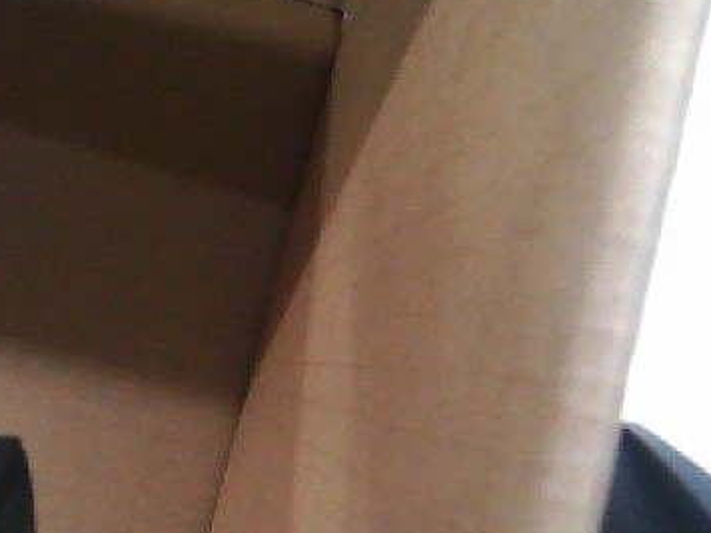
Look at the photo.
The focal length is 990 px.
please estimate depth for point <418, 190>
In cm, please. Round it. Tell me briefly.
The z-distance from the camera to point <418, 190> is 13 cm.
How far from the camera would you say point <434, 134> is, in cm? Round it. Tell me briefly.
The range from the camera to point <434, 134> is 13 cm.
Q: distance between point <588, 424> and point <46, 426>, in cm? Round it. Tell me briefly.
Measured point to point, point <588, 424> and point <46, 426> are 24 cm apart.
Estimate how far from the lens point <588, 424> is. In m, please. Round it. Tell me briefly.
The range from the camera to point <588, 424> is 0.07 m.
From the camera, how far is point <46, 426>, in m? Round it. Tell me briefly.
The distance from the camera to point <46, 426> is 0.29 m.
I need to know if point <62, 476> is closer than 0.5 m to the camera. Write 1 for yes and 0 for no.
1
